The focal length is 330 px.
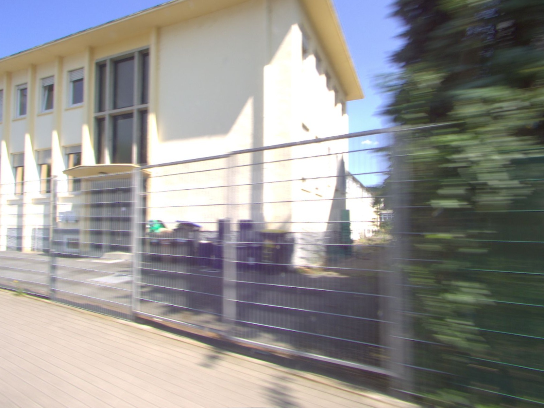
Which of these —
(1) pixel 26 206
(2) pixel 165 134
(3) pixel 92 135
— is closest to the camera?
(2) pixel 165 134

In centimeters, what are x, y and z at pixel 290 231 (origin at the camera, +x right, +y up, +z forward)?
(46, -69, 858)

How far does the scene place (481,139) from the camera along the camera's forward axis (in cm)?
259

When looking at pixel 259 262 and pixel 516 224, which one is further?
pixel 259 262

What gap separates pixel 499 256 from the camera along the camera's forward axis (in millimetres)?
2424

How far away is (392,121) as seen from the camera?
3.83m

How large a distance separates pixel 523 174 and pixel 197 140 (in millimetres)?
8595

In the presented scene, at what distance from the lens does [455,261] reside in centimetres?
258

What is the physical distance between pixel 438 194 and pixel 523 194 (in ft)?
1.67

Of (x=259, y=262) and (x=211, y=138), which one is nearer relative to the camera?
(x=259, y=262)

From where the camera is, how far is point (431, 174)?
3045 millimetres

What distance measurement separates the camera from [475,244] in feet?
8.03

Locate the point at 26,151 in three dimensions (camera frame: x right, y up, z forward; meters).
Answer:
(-9.63, 1.97, 12.67)

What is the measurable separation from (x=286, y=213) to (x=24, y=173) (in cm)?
1218

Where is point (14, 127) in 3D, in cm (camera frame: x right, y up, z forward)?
(-1061, 303, 1327)

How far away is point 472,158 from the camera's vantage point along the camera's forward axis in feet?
8.15

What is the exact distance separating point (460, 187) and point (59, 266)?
19.3 feet

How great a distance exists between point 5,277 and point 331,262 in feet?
27.1

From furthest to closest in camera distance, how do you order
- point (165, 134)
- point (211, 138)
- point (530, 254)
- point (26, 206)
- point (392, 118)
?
point (26, 206), point (165, 134), point (211, 138), point (392, 118), point (530, 254)

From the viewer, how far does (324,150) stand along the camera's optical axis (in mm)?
11706

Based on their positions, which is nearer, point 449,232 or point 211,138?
point 449,232

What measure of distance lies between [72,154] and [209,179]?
21.7ft

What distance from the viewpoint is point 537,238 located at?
7.58 feet
